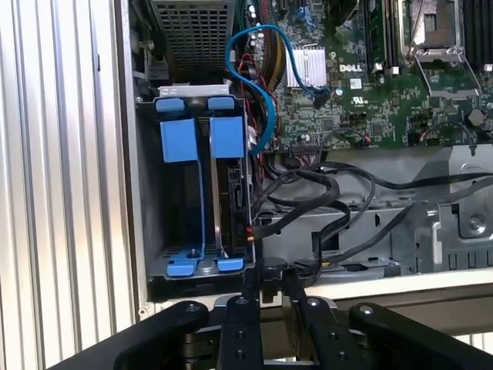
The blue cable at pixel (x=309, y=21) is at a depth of 338 millimetres.
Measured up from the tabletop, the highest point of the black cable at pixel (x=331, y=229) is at 100 millimetres.
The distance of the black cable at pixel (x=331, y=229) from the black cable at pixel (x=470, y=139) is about 241 millimetres.
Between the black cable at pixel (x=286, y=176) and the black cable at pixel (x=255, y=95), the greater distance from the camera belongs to the black cable at pixel (x=286, y=176).
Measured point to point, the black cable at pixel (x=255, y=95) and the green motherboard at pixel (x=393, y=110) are 189 millimetres apart.
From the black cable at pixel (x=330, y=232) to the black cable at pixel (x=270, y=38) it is 178 millimetres.
